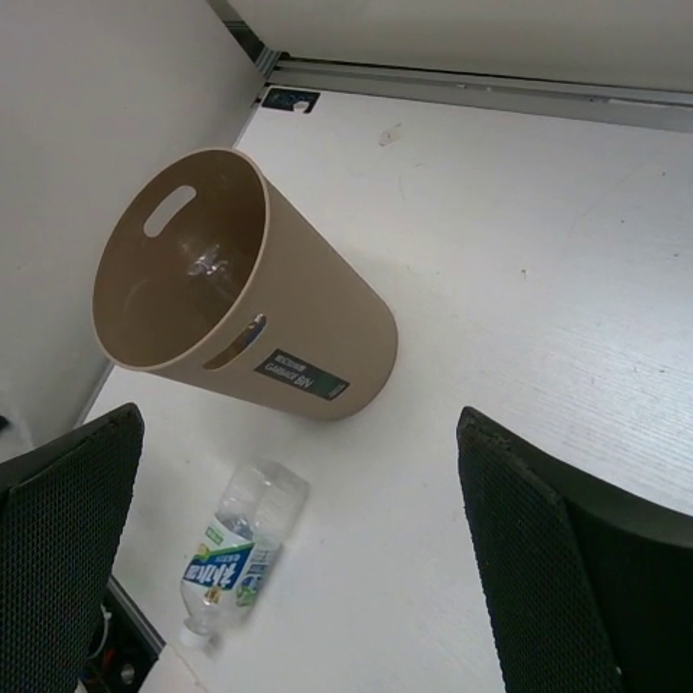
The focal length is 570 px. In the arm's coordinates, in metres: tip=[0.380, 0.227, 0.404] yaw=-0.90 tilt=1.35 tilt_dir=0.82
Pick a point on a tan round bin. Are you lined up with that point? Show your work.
Tan round bin: pixel (233, 314)
Going straight down, the gripper lands at: (574, 544)
Error right in the picture ≈ -0.153 m
Error up in the picture ≈ 0.137 m
Picture right, in the arm's axes = (cos(yaw), sin(yaw)) = (cos(-0.90), sin(-0.90)) = (0.622, -0.783)
Picture up, in the arm's axes = (-sin(yaw), cos(yaw)) = (0.783, 0.622)
Move = error right · picture right + error up · picture up = -0.153 · (0.622, -0.783) + 0.137 · (0.783, 0.622) = (0.012, 0.205) m
New position = tip + move = (0.380, 0.227) + (0.012, 0.205) = (0.392, 0.432) m
Length of the move = √(0.012² + 0.205²) = 0.205 m
Lined up (within 0.02 m)? 0.205 ≥ 0.02, so no
